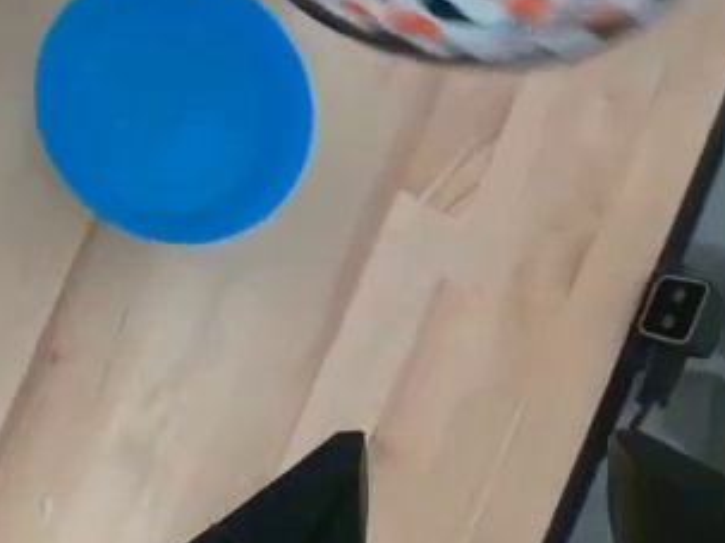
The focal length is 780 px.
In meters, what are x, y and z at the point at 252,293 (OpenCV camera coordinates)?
(-0.058, 0.012, 0.418)

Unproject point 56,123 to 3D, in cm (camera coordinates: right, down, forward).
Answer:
(-13.3, -6.4, 35.6)

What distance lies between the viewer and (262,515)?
0.252ft

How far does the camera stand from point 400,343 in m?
0.454

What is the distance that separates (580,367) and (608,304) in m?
0.047

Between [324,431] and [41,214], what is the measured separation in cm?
18.4

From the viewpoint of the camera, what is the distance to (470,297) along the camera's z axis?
46.9 cm

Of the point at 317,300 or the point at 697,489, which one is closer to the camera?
the point at 697,489

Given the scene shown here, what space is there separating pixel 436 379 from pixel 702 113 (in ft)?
0.878

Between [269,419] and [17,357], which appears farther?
[269,419]

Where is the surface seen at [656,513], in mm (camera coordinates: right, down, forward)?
(34, 28, 84)

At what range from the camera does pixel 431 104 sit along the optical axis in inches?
17.78

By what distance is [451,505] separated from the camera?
47.4cm

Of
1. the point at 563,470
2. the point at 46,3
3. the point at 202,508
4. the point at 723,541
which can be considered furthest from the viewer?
the point at 563,470

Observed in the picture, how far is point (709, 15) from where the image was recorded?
52.6 cm

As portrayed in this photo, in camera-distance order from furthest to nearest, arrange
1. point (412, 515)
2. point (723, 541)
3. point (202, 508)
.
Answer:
point (412, 515)
point (202, 508)
point (723, 541)

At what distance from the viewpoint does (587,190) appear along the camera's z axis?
497 mm

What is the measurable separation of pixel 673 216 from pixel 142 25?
35.7 centimetres

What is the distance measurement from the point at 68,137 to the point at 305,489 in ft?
1.052

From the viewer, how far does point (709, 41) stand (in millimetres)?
528

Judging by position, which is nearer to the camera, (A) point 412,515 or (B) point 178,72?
(B) point 178,72

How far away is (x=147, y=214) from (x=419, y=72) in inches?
6.82

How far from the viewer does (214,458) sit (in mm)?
415
